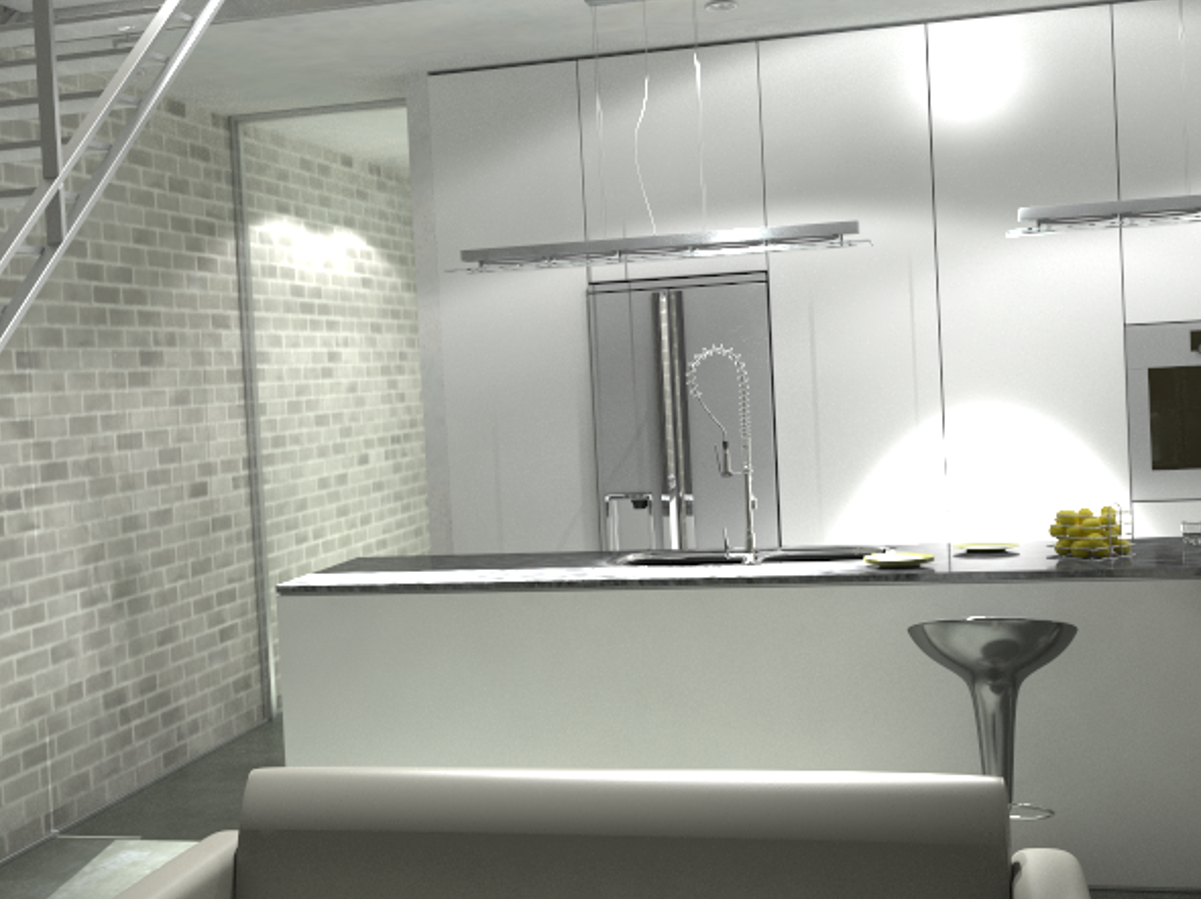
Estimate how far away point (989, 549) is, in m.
6.059
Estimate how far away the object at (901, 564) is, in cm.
575.8
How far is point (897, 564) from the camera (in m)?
5.750
